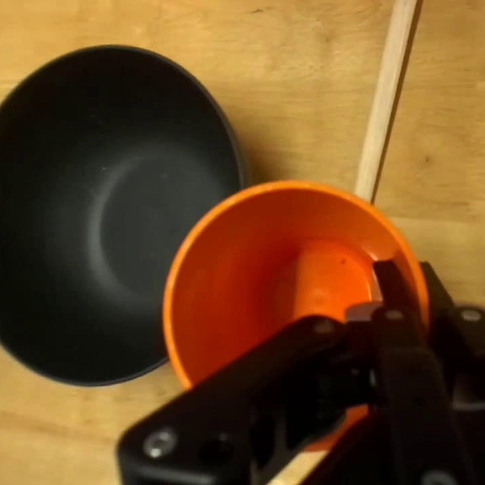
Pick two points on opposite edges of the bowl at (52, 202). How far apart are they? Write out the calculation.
True span ≈ 16.8 cm
Edge pixels: (21, 362), (159, 55)
Span in the image = √((159 - 21)² + (362 - 55)²) = 337 px
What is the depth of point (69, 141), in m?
0.29
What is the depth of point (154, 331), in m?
0.29
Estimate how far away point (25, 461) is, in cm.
32.4
